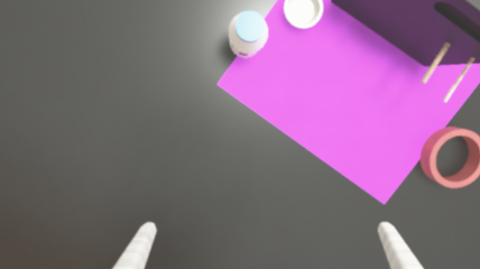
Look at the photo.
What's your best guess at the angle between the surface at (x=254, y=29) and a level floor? 0 degrees.
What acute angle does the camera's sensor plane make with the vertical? 79 degrees.
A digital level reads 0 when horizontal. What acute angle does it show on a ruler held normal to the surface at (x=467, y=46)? 0 degrees.
